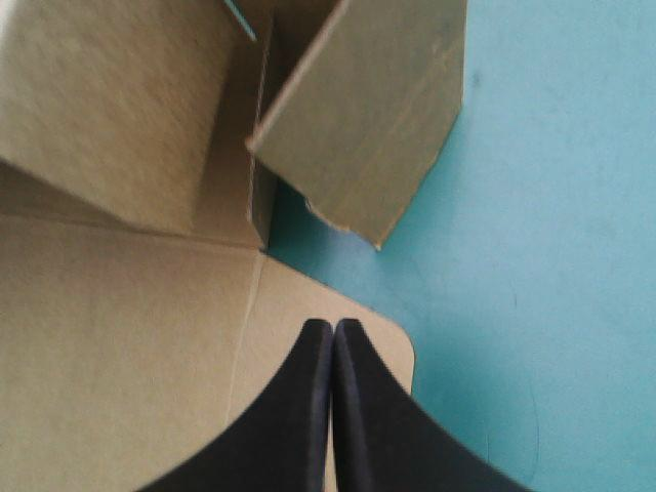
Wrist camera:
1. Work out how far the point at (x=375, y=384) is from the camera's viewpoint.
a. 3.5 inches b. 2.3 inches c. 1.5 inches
a
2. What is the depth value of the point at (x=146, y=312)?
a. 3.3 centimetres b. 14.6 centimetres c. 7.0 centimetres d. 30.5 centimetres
d
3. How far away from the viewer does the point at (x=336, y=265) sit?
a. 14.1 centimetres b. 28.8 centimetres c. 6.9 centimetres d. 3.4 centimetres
b
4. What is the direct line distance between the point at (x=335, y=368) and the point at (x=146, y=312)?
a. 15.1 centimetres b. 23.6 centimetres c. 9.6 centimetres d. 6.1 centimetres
b
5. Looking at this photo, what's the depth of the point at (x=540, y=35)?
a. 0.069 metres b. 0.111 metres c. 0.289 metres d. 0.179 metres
c
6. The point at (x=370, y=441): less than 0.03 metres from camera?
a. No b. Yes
a
